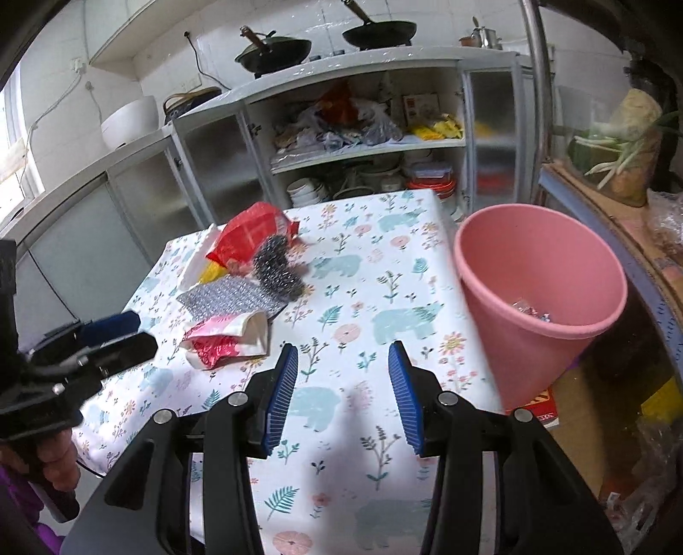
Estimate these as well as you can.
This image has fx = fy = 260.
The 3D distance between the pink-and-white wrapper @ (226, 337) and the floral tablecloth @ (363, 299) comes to 13.4 cm.
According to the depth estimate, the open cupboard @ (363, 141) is 95.0 cm from the camera.
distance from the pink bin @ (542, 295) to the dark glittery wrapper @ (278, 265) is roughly 40.3 cm
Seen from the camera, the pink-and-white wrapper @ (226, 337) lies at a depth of 21.4 cm.
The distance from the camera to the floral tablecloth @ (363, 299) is 25.7 cm.
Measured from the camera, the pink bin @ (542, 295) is 33.9 cm away.
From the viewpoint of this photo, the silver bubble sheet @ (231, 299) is 28.6 cm away.
